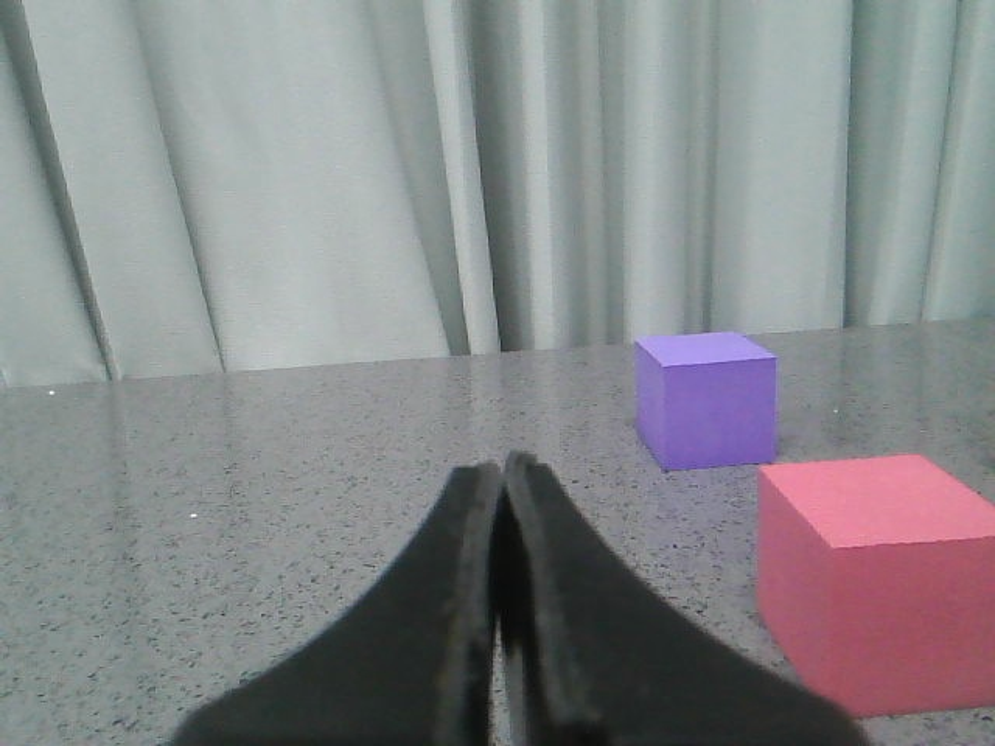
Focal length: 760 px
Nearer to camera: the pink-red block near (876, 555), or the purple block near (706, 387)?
the pink-red block
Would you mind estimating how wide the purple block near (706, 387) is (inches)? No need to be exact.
3 in
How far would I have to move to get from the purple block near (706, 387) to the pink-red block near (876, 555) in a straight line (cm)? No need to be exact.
19 cm
